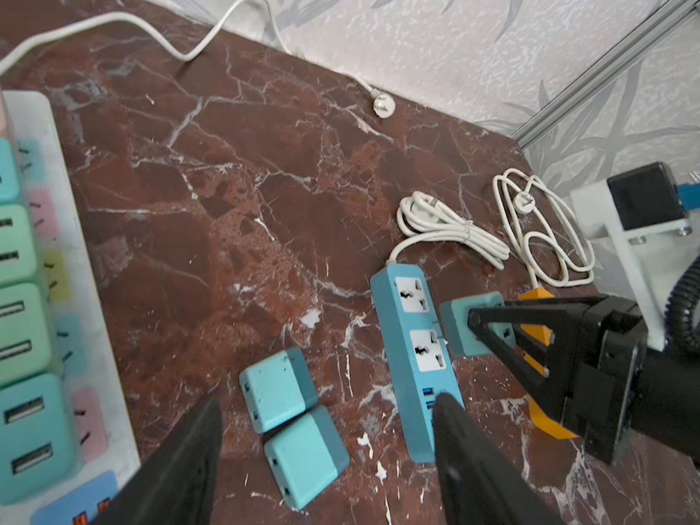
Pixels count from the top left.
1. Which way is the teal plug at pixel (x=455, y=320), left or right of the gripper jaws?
To center on the teal plug at pixel (x=455, y=320), the arm must translate right.
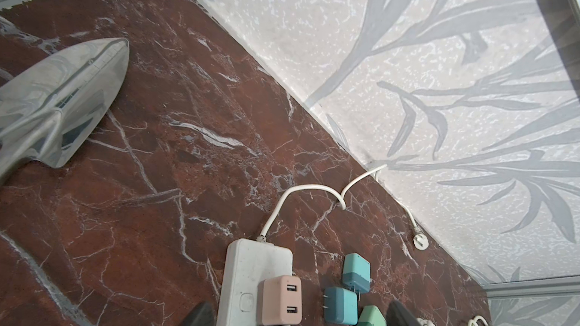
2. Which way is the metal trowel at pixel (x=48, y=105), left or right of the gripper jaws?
To center on the metal trowel at pixel (x=48, y=105), the arm must translate left.
